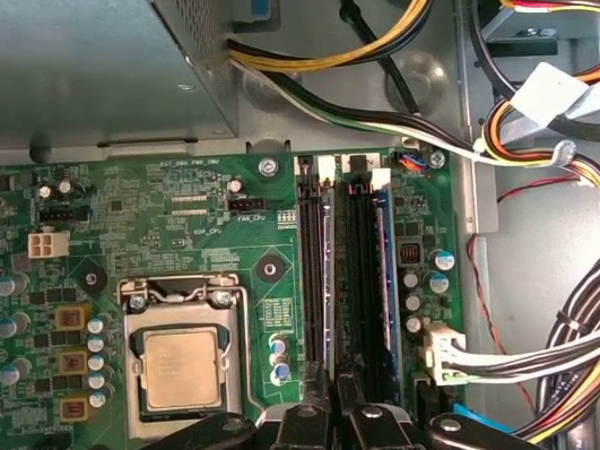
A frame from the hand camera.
**A cursor meant for the processor was placed on the black memory sockets by mistake. Which direction, as seen in this photo, corrects it: left or right?
A. right
B. left**
B.

**If you spun the picture half a turn, which of the black memory sockets or the processor would sit higher in the frame?
A. the black memory sockets
B. the processor**
B.

**Gust hitting the processor on its outward-facing side: would it move right or left in the photo?
A. left
B. right**
B.

